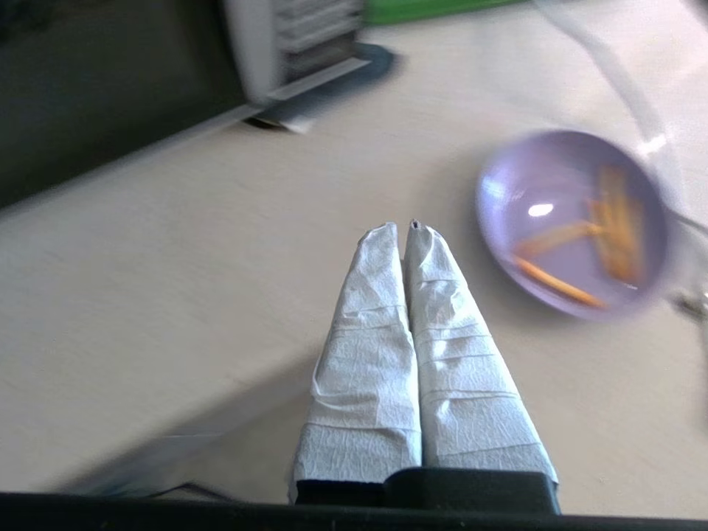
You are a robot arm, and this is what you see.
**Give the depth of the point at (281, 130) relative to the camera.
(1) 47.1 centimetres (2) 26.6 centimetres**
1

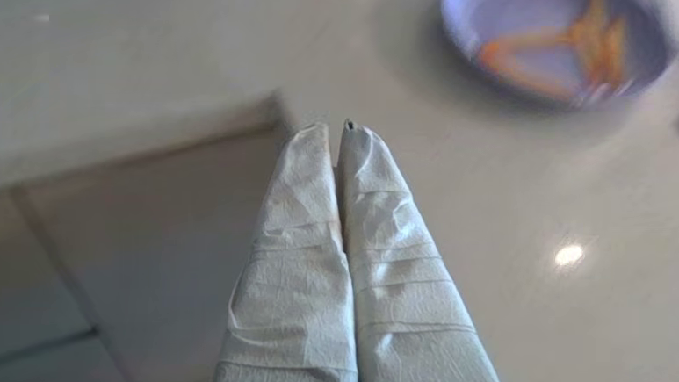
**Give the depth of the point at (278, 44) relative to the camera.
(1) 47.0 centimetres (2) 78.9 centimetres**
1

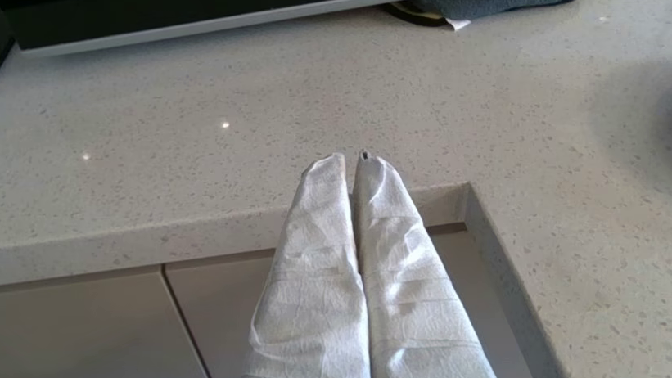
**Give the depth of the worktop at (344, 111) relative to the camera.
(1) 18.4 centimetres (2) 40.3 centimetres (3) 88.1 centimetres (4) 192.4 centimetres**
2

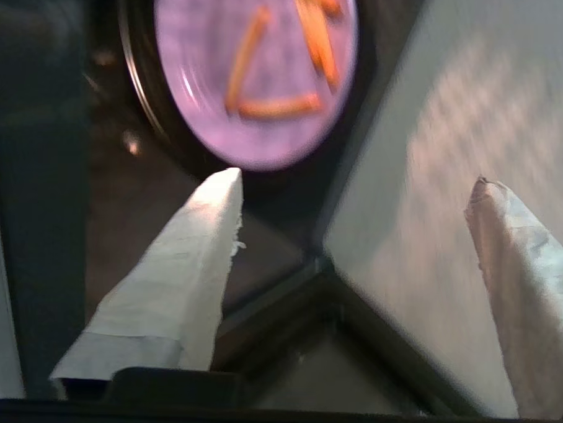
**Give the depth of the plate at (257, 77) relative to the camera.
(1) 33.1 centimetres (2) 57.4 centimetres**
1

